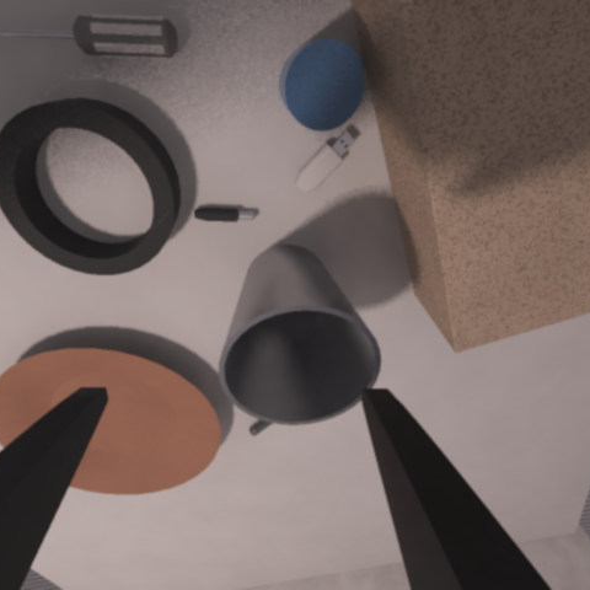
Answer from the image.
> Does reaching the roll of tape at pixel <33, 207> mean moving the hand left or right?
Left
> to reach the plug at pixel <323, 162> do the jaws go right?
Yep
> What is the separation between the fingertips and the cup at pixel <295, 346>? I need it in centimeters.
15.6 centimeters
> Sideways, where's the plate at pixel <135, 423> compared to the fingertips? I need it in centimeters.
Left 11.6 centimeters
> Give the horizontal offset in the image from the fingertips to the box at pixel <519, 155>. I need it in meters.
Right 0.120 meters
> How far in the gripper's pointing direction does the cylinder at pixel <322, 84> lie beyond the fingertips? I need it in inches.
4.3 inches
